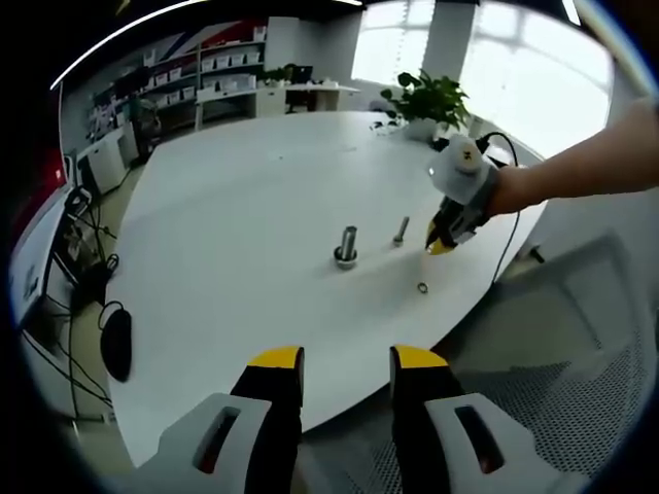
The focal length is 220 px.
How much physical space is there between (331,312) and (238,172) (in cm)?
44.8

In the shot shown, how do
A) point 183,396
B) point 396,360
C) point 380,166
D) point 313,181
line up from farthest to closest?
point 380,166 > point 313,181 > point 183,396 > point 396,360

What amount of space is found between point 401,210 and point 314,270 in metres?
0.247

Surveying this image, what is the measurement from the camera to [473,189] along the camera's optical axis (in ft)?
0.691

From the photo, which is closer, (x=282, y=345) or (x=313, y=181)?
(x=282, y=345)

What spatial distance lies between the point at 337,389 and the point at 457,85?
1.106m

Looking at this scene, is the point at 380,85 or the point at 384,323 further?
the point at 380,85

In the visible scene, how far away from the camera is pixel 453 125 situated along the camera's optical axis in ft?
2.800

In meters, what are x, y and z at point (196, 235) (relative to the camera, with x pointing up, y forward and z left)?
(0.030, 0.342, 0.276)

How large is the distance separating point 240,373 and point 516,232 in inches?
28.57

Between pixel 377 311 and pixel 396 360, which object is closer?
pixel 396 360

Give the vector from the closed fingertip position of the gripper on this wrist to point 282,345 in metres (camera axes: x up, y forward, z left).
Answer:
(-0.065, 0.118, 0.072)

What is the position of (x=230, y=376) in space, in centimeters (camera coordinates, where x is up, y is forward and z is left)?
(-14.8, 20.2, 13.4)

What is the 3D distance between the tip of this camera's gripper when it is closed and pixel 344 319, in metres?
0.158

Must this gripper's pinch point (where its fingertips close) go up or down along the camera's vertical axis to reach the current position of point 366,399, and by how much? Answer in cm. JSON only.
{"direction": "down", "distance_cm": 12.2}

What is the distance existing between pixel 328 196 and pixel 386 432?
439 mm

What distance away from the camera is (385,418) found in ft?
0.641

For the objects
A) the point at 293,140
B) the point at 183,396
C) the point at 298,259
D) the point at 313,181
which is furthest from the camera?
the point at 293,140

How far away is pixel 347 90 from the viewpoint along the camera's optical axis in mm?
2654

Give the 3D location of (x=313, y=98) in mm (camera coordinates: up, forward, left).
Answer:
(2628, 3072, 516)

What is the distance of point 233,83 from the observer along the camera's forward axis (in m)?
2.162

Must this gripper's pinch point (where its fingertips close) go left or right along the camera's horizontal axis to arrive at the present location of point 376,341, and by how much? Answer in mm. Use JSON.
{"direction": "right", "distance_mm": 45}

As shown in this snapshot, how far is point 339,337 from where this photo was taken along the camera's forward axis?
260 mm

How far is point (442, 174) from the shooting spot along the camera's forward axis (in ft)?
0.723

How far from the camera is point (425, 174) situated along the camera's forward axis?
624mm

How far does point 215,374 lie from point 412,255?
353 millimetres

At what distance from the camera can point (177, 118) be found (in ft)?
9.935
